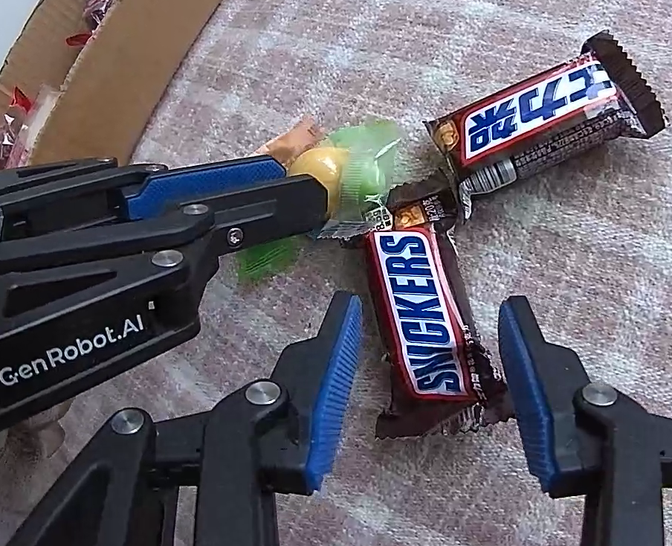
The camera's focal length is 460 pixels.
real distance the spot at pixel (x=70, y=31) to the spot at pixel (x=397, y=141) (inches):
12
estimated depth of the candy @ (x=322, y=165) (inches):
6
nearer to lens (the spot at pixel (x=589, y=13) / the spot at pixel (x=70, y=31)):
spot at pixel (x=589, y=13)
front-most of the spot at pixel (x=128, y=300), the spot at pixel (x=397, y=141):
spot at pixel (x=128, y=300)
the spot at pixel (x=580, y=30) depth (inches):
5
straight-line distance the spot at pixel (x=580, y=30) to the candy @ (x=322, y=165) (inches):
4
